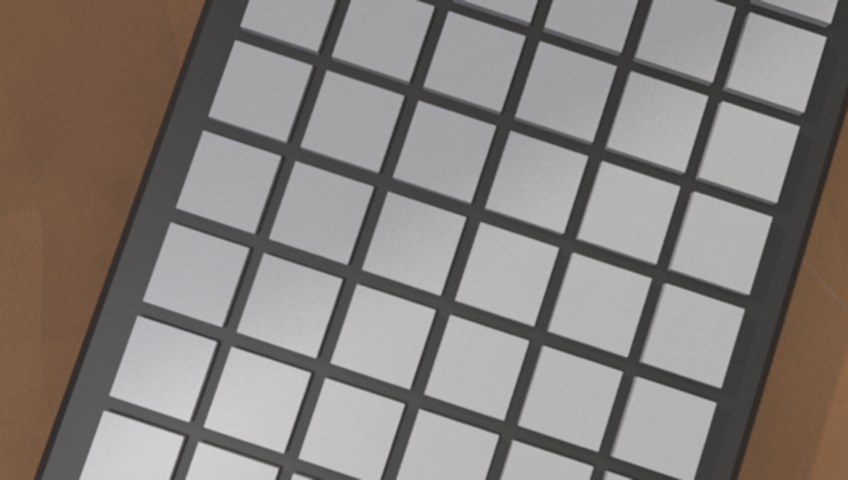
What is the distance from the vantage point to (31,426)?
9.65 inches

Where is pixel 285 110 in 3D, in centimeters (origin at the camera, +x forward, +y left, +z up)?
(23.6, 2.7, 2.5)

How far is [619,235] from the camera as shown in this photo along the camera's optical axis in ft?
0.770

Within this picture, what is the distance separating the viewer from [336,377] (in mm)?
234

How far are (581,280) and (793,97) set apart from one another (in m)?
0.056

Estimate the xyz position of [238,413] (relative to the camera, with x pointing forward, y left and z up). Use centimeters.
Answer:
(23.0, 3.5, -3.3)

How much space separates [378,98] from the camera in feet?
0.775

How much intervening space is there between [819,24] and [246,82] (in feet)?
0.378

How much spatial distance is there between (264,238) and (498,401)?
0.182 feet

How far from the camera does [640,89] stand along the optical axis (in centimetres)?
23.8

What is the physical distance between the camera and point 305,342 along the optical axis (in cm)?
23.1

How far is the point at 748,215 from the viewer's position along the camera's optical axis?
0.773 feet

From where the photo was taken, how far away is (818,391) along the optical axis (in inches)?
9.83

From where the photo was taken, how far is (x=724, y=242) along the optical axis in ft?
0.771

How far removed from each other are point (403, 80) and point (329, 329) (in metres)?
0.051

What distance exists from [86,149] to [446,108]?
7.6 cm

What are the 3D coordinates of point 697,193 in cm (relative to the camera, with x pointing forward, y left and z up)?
(23.6, -5.4, 0.9)

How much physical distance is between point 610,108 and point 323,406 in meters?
0.082
